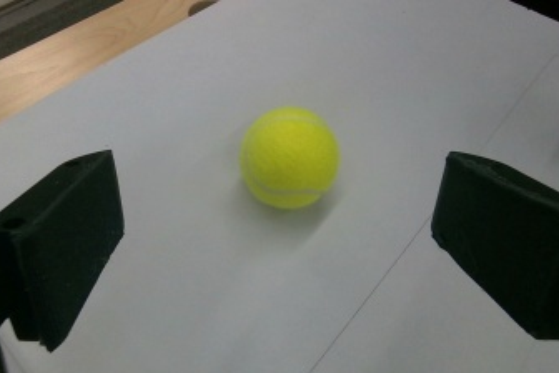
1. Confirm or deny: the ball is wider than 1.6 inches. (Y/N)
Y
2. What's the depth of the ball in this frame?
8.4 inches
